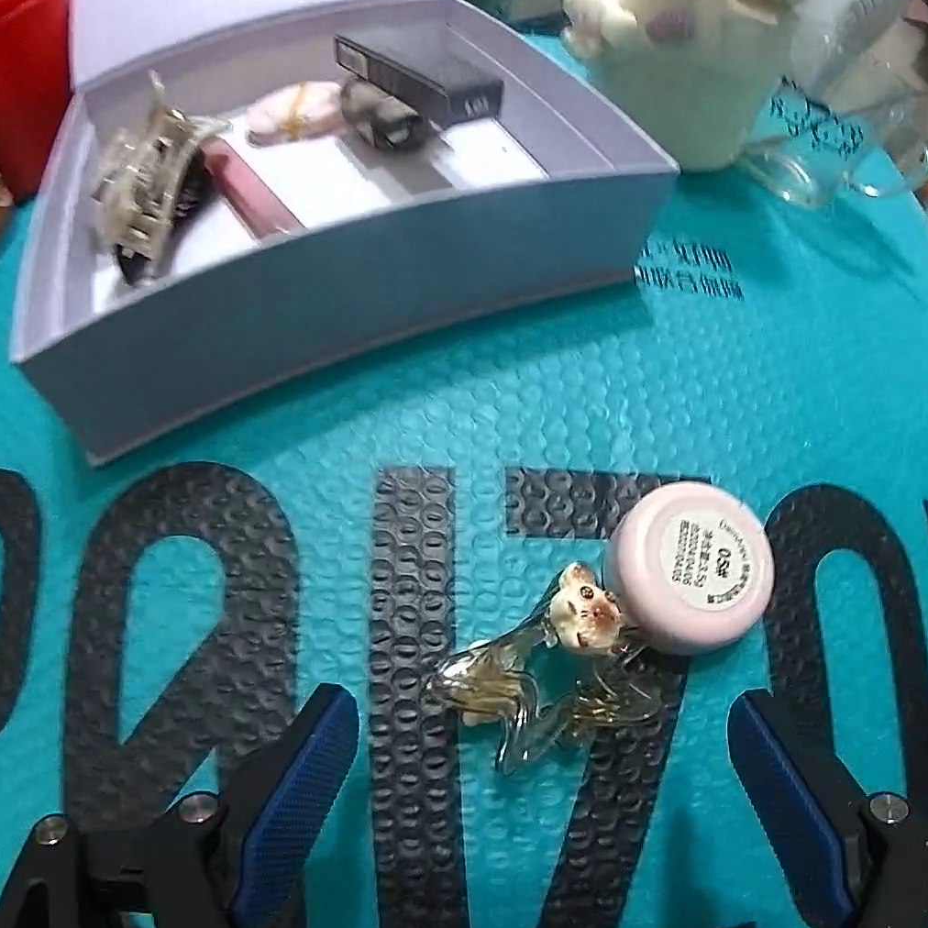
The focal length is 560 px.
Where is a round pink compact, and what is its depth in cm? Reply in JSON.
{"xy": [690, 562], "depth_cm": 15.1}
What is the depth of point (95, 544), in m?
0.140
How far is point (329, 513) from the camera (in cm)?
15.8
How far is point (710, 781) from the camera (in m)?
0.152
